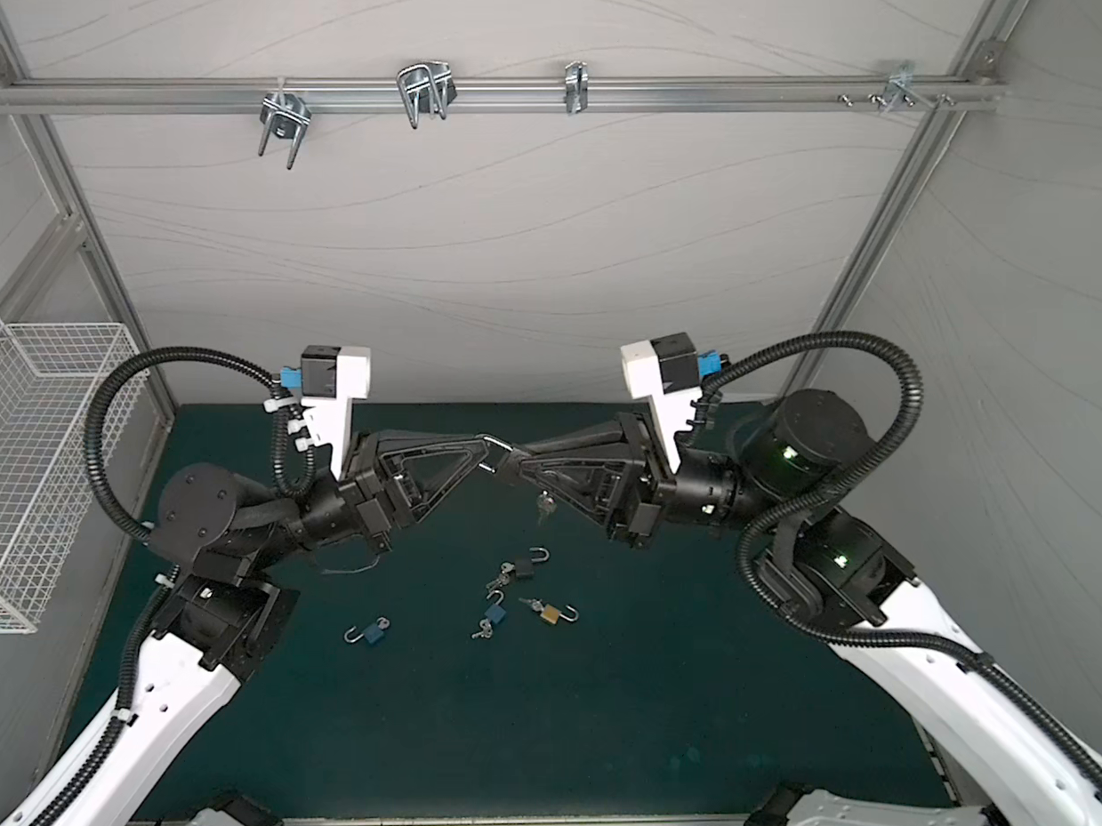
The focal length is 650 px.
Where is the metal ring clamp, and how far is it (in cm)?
(574, 87), 79.4 cm
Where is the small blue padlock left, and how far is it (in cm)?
(352, 635), 93.9 cm
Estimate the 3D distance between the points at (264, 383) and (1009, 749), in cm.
53.9
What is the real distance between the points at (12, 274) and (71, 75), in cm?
26.2
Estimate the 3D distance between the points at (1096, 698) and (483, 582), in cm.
68.6
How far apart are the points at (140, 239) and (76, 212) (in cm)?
8.9
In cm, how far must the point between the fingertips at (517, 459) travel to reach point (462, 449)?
4.5
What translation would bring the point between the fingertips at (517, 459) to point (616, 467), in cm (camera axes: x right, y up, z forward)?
6.8, -0.6, -3.3
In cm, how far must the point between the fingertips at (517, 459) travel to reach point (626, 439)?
8.2
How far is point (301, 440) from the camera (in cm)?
47.3
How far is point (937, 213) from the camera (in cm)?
90.3
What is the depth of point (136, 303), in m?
1.084
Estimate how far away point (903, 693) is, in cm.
44.6
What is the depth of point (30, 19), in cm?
78.3
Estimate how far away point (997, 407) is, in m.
0.803
